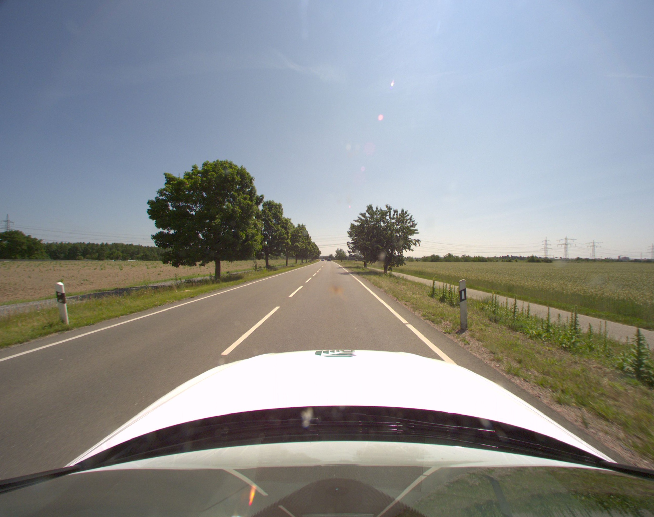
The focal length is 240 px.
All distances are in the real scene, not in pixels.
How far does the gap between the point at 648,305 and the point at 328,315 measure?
42.4 ft

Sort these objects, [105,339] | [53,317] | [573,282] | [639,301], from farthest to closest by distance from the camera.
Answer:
1. [573,282]
2. [639,301]
3. [53,317]
4. [105,339]

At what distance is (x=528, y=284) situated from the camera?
1591 cm

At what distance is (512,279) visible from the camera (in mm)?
18515

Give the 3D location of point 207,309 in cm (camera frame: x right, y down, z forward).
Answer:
(-377, 158, 743)

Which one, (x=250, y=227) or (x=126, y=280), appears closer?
(x=250, y=227)

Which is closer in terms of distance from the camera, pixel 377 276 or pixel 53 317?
pixel 53 317

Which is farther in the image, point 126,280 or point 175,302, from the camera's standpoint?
point 126,280

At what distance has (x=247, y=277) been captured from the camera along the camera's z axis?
20729mm

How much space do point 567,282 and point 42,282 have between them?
42190 mm

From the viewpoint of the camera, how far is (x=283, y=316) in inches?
256

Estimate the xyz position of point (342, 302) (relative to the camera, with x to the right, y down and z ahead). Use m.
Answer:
(0.38, 1.54, 8.51)

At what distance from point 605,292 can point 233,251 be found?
2125 centimetres

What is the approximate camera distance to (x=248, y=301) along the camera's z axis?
29.3ft

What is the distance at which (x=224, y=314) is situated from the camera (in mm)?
6835

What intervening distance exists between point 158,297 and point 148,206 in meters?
11.0

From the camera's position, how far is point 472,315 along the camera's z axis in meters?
6.97

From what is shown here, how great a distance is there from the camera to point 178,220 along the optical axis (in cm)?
1814

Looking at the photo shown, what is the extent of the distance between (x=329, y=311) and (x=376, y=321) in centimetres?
153

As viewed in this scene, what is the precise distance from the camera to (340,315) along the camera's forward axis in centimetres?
656

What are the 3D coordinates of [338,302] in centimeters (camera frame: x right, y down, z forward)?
(26, 154, 842)

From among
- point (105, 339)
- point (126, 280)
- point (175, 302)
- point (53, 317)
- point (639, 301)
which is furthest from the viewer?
point (126, 280)

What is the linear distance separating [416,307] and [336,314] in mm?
2633
